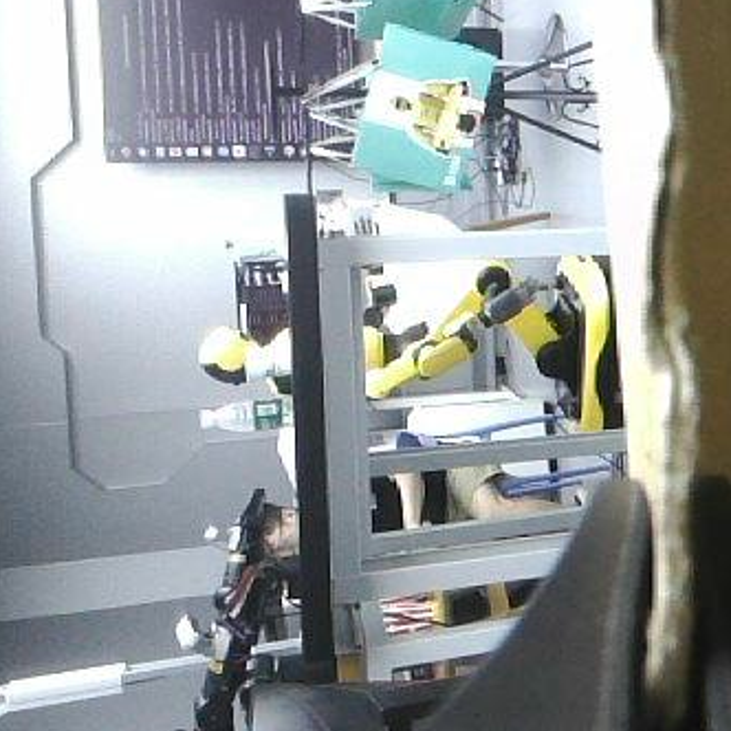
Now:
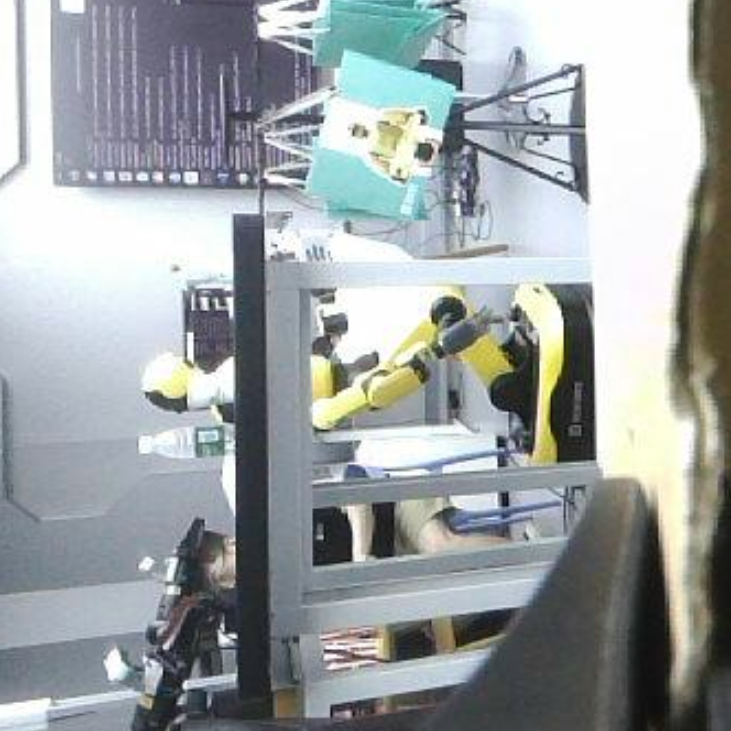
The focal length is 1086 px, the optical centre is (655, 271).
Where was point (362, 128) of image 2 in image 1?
[405, 101]
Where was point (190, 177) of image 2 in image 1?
[238, 150]
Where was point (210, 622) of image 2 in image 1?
[273, 588]
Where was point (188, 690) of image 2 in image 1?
[255, 655]
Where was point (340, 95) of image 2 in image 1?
[382, 69]
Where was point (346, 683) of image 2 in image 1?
[406, 647]
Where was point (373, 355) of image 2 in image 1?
[422, 325]
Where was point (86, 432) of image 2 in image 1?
[147, 403]
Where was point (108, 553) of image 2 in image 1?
[172, 520]
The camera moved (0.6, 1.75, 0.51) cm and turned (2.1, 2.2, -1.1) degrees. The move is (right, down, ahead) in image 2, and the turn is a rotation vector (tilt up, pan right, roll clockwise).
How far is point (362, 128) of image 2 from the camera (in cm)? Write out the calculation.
Same point in image 1: (405, 101)
Lens distortion: small
Without the rotation = (405, 101) rotated by (-2.1, -2.2, 1.1) degrees = (365, 135)
Disparity in y = 135 - 128 = 7 px, too small to triangulate
Depth ≈ 320.9 cm
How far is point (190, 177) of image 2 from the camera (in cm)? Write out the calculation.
Same point in image 1: (238, 150)
Lens distortion: small
Without the rotation = (238, 150) rotated by (-2.1, -2.2, 1.1) degrees = (193, 180)
Disparity in x = 193 - 190 = 3 px, too small to triangulate
Depth ≈ 486.7 cm
